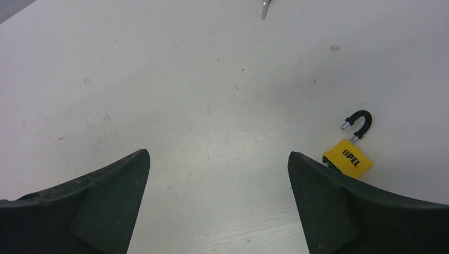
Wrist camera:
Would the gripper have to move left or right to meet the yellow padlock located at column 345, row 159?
Right.
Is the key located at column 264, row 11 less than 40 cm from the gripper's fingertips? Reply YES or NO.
YES.
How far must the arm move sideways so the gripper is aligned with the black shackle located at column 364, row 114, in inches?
7.0 in to the right or so.
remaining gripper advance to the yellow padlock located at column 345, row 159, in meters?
The yellow padlock located at column 345, row 159: 0.062 m.
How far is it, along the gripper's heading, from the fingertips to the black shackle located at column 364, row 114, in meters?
0.110 m ahead.
